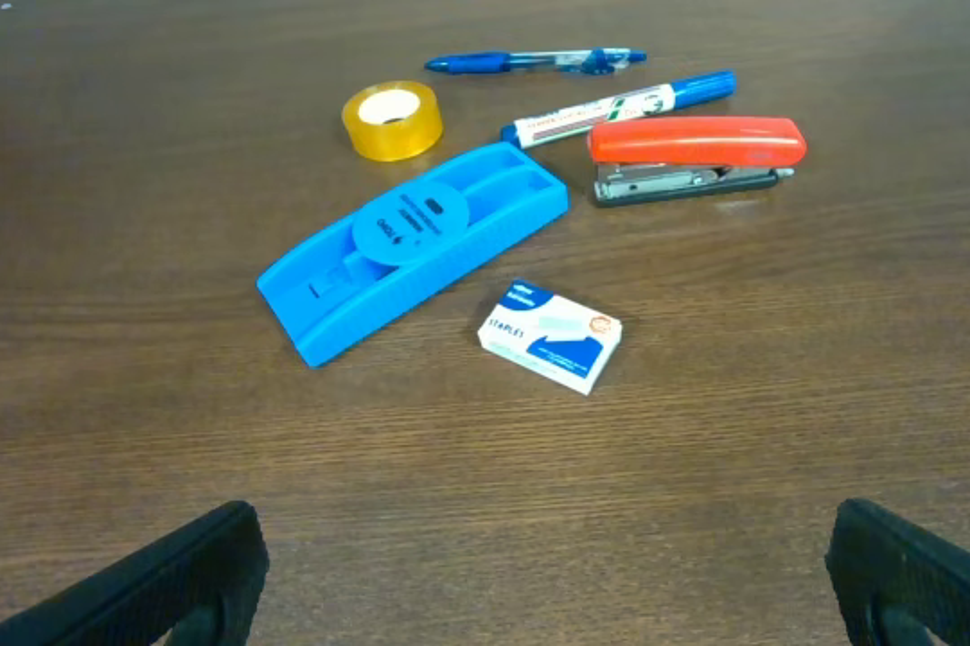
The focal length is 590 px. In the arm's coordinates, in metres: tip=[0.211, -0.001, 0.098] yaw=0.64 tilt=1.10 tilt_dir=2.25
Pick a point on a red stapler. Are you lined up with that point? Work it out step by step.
Red stapler: at (699, 153)
Spot straight below the gripper: (578, 637)
Gap right in the picture ≈ 0.061 m
Gap up in the picture ≈ 0.198 m
Picture right, in the arm's axes = (cos(yaw), sin(yaw)) = (cos(0.64), sin(0.64)) = (0.802, 0.597)
Picture up, in the arm's axes = (-sin(yaw), cos(yaw)) = (-0.597, 0.802)
Move = gap right × picture right + gap up × picture up = 0.061 × (0.802, 0.597) + 0.198 × (-0.597, 0.802) = (-0.069, 0.195) m
Goal = tip + move = (0.211, -0.001) + (-0.069, 0.195) = (0.142, 0.194) m
Distance to move = √((-0.069)² + 0.195²) = 0.207 m
Lined up (within 0.02 m)? 0.207 ≥ 0.02, so no
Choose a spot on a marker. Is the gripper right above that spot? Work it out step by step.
Marker: at (618, 108)
Spot straight below the gripper: (578, 637)
Gap right in the picture ≈ 0.027 m
Gap up in the picture ≈ 0.261 m
Picture right, in the arm's axes = (cos(yaw), sin(yaw)) = (cos(0.64), sin(0.64)) = (0.802, 0.597)
Picture up, in the arm's axes = (-sin(yaw), cos(yaw)) = (-0.597, 0.802)
Move = gap right × picture right + gap up × picture up = 0.027 × (0.802, 0.597) + 0.261 × (-0.597, 0.802) = (-0.134, 0.225) m
Goal = tip + move = (0.211, -0.001) + (-0.134, 0.225) = (0.077, 0.224) m
Distance to move = √((-0.134)² + 0.225²) = 0.262 m
Lined up (within 0.02 m)? 0.262 ≥ 0.02, so no
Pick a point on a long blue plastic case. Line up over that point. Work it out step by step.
Long blue plastic case: at (410, 243)
Spot straight below the gripper: (578, 637)
Gap right in the picture ≈ -0.071 m
Gap up in the picture ≈ 0.153 m
Picture right, in the arm's axes = (cos(yaw), sin(yaw)) = (cos(0.64), sin(0.64)) = (0.802, 0.597)
Picture up, in the arm's axes = (-sin(yaw), cos(yaw)) = (-0.597, 0.802)
Move = gap right × picture right + gap up × picture up = -0.071 × (0.802, 0.597) + 0.153 × (-0.597, 0.802) = (-0.148, 0.080) m
Goal = tip + move = (0.211, -0.001) + (-0.148, 0.080) = (0.063, 0.079) m
Distance to move = √((-0.148)² + 0.080²) = 0.168 m
Lined up before the move (within 0.02 m)? 0.168 ≥ 0.02, so no
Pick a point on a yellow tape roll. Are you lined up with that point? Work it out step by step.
Yellow tape roll: at (392, 122)
Spot straight below the gripper: (578, 637)
Gap right in the picture ≈ -0.098 m
Gap up in the picture ≈ 0.253 m
Picture right, in the arm's axes = (cos(yaw), sin(yaw)) = (cos(0.64), sin(0.64)) = (0.802, 0.597)
Picture up, in the arm's axes = (-sin(yaw), cos(yaw)) = (-0.597, 0.802)
Move = gap right × picture right + gap up × picture up = -0.098 × (0.802, 0.597) + 0.253 × (-0.597, 0.802) = (-0.230, 0.144) m
Goal = tip + move = (0.211, -0.001) + (-0.230, 0.144) = (-0.019, 0.143) m
Distance to move = √((-0.230)² + 0.144²) = 0.271 m
Lined up (within 0.02 m)? 0.271 ≥ 0.02, so no
